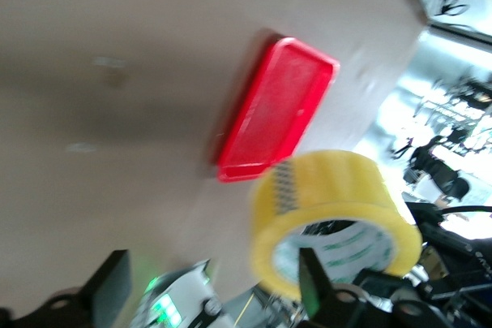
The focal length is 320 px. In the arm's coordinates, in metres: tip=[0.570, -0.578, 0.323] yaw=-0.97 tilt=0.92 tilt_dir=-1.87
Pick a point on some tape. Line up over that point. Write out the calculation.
Tape: pixel (330, 195)
Going straight down, the gripper lands at: (38, 40)
Gap right in the picture ≈ 0.075 m
Gap up in the picture ≈ 0.003 m
Picture right, in the arm's axes = (cos(yaw), sin(yaw)) = (cos(-0.97), sin(-0.97)) = (0.565, -0.825)
Picture up, in the arm's axes = (-sin(yaw), cos(yaw)) = (0.825, 0.565)
Move = gap right × picture right + gap up × picture up = 0.075 × (0.565, -0.825) + 0.003 × (0.825, 0.565) = (0.045, -0.060) m
Goal = tip + move = (0.570, -0.578) + (0.045, -0.060) = (0.615, -0.638) m
Distance to move = √(0.045² + (-0.060)²) = 0.075 m
Lined up already (within 0.02 m)? 0.075 ≥ 0.02, so no
